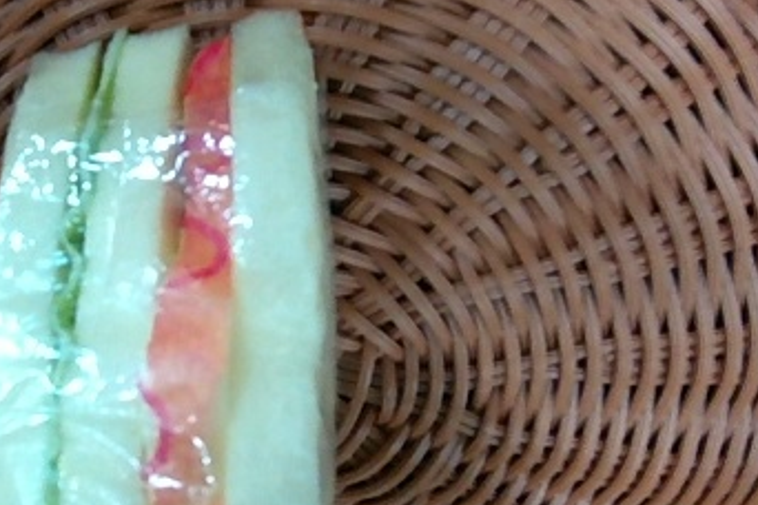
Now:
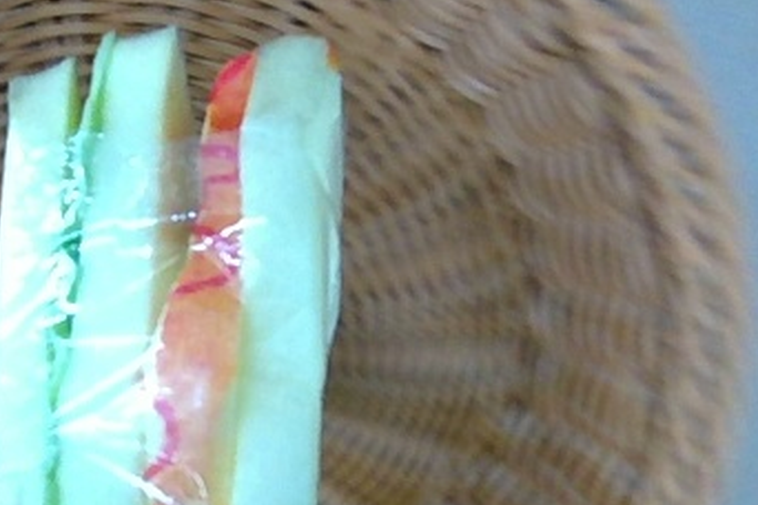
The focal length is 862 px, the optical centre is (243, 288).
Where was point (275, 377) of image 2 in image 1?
moved
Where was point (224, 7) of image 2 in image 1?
out of view
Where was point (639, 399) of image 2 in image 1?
out of view
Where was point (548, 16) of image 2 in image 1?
out of view
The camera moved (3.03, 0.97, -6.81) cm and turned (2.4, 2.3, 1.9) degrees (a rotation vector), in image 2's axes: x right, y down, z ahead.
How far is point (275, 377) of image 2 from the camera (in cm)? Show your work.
Same point in image 1: it moved, so can't triangulate
Depth by eye ≈ 11.0 cm
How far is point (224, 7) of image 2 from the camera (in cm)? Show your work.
Same point in image 1: out of view, so can't triangulate
Depth by eye ≈ 21.0 cm
